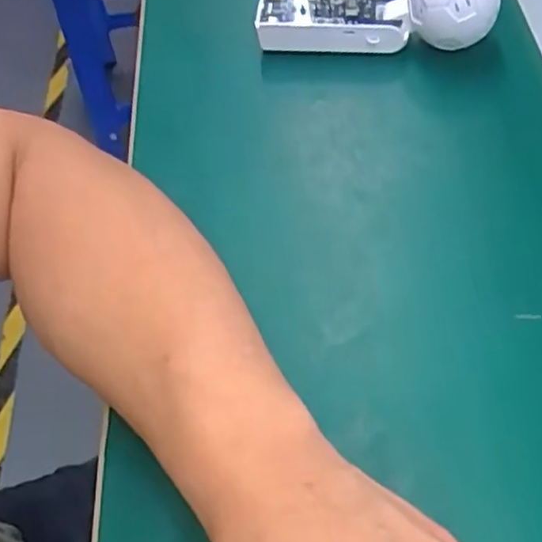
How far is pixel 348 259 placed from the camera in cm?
36.7

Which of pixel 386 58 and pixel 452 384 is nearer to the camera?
pixel 452 384

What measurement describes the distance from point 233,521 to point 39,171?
0.613 feet

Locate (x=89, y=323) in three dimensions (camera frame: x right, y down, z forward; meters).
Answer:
(-0.079, 0.023, 0.294)

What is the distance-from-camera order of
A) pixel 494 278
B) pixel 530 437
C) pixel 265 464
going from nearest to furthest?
pixel 265 464 < pixel 530 437 < pixel 494 278

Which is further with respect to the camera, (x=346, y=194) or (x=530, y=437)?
(x=346, y=194)

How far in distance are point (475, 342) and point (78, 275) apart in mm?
202

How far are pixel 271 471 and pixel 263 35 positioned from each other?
0.322 meters

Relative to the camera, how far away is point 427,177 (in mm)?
389

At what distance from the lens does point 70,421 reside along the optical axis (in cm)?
114.6

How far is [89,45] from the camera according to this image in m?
1.339

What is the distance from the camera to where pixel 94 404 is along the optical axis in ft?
3.770

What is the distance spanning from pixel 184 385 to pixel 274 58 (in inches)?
11.53

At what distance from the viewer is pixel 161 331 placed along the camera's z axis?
0.275 m

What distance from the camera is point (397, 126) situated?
0.412 metres

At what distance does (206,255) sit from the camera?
30.5cm

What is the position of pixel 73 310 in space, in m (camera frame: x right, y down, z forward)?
(-0.087, 0.018, 0.300)

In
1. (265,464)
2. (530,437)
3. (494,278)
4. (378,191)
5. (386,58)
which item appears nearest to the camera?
(265,464)

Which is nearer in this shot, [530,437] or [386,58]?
[530,437]

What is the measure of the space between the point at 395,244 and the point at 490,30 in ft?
0.598

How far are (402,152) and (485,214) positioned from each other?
0.238ft

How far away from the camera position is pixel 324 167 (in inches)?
16.13

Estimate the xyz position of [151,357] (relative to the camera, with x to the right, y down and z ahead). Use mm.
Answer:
(-48, 36, 271)
